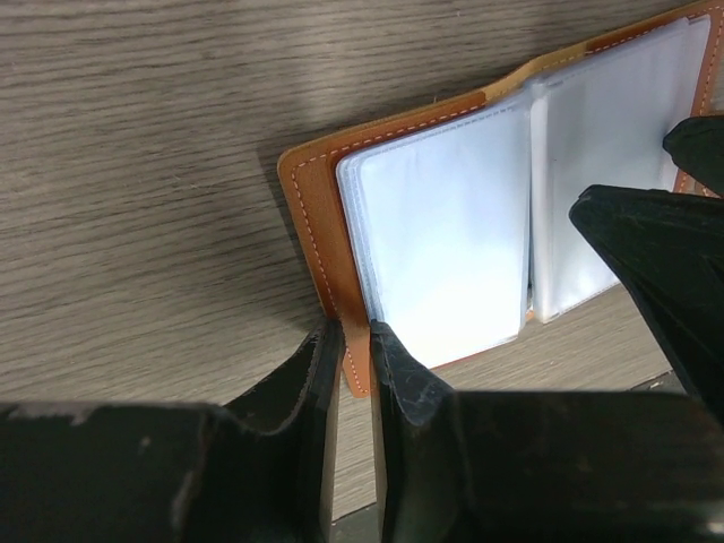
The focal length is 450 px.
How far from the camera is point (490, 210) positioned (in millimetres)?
141

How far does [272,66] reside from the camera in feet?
0.335

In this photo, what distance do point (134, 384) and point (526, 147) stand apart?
0.455 feet

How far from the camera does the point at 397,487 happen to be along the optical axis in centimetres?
6.0

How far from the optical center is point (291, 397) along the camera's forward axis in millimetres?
81

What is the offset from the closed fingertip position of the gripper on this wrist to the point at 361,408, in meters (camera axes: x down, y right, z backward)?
(0.037, 0.003, -0.032)

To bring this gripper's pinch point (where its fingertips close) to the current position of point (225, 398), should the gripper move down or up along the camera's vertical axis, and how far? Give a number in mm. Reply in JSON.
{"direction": "down", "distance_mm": 24}

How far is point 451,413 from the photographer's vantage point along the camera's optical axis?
34 mm

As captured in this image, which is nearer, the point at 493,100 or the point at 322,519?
the point at 322,519

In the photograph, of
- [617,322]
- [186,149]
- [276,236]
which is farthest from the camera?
[617,322]

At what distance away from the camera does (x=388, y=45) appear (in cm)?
11.0

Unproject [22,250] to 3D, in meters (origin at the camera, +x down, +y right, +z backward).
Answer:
(-0.005, -0.079, -0.102)

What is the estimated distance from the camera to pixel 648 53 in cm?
13.5

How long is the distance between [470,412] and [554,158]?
12.9 centimetres

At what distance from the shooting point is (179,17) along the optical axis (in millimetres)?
91

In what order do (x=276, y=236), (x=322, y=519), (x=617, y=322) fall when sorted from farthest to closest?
(x=617, y=322), (x=276, y=236), (x=322, y=519)

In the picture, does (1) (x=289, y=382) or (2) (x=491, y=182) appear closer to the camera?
(1) (x=289, y=382)

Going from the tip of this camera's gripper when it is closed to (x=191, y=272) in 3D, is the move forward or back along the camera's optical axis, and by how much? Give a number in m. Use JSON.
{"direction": "back", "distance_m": 0.028}

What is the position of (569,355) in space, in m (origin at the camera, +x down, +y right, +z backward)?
(0.042, 0.105, -0.225)

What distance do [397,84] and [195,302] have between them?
8.2 cm

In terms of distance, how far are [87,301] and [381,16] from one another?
0.337 feet

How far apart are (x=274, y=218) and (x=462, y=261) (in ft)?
0.209

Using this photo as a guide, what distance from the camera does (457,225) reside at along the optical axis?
0.139m

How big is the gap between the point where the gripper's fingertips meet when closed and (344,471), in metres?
0.088

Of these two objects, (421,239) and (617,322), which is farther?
(617,322)

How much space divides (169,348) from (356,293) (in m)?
0.059

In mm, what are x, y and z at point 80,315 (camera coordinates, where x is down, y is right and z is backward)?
(11, -74, -115)
